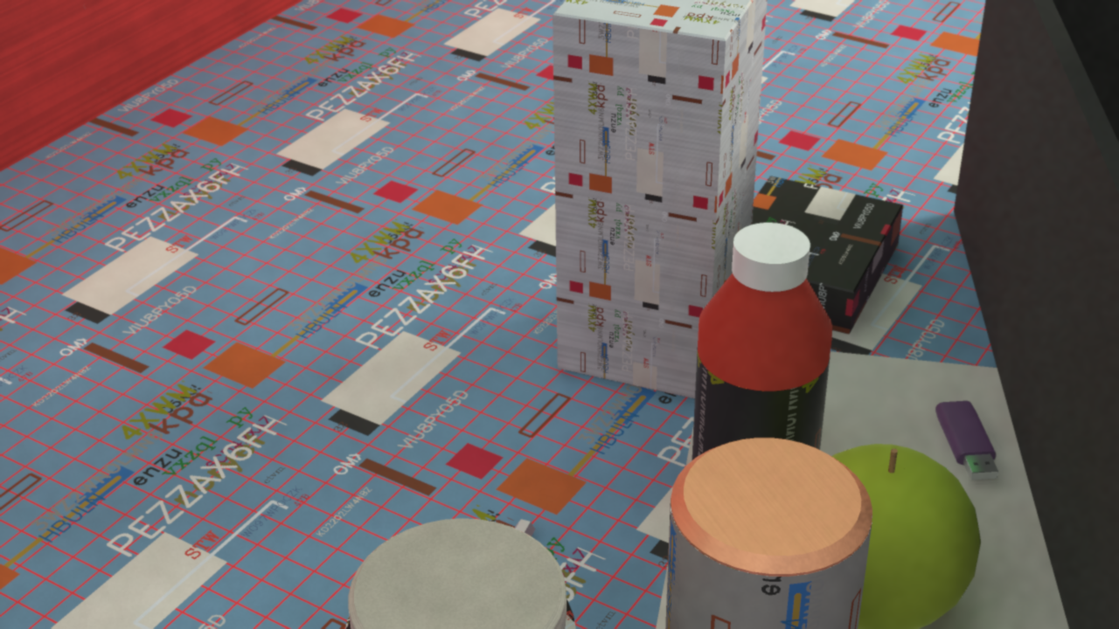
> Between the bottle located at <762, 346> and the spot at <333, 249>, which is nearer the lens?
bottle located at <762, 346>
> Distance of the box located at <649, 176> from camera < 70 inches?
yes
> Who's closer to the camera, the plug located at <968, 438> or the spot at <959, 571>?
spot at <959, 571>
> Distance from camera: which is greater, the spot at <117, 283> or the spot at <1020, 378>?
spot at <117, 283>
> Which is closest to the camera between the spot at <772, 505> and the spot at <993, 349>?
spot at <772, 505>
